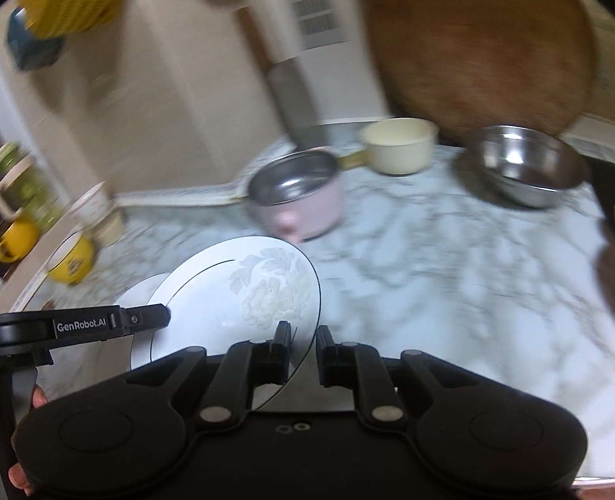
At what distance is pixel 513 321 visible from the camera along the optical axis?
20.9 cm

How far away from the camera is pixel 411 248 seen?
1.004 ft

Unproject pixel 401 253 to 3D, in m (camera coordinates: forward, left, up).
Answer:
(0.306, -0.102, -0.003)

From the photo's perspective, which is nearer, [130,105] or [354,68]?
[130,105]

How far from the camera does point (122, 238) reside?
562mm

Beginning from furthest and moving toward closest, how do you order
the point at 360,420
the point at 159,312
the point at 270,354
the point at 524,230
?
the point at 524,230
the point at 159,312
the point at 270,354
the point at 360,420

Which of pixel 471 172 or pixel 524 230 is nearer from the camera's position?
pixel 524 230

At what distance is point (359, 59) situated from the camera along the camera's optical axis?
0.392m

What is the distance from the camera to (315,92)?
0.470 m

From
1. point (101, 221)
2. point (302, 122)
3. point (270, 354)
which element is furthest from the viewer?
point (101, 221)

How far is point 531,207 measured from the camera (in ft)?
0.959

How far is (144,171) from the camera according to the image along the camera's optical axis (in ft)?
1.489

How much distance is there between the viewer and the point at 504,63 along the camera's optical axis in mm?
283

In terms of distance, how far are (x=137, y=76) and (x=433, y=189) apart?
16.87 inches

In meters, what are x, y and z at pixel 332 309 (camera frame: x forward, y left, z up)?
(0.280, -0.025, -0.057)

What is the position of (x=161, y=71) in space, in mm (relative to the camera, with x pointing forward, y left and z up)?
(269, 173, 216)

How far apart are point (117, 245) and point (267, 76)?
0.469m

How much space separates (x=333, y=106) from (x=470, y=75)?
248 millimetres

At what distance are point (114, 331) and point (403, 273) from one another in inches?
10.23

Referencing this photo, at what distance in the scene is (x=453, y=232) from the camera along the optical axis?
12.03 inches

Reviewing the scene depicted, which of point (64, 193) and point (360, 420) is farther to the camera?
point (64, 193)

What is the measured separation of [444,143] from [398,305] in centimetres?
33.9

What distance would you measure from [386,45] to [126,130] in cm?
42.8
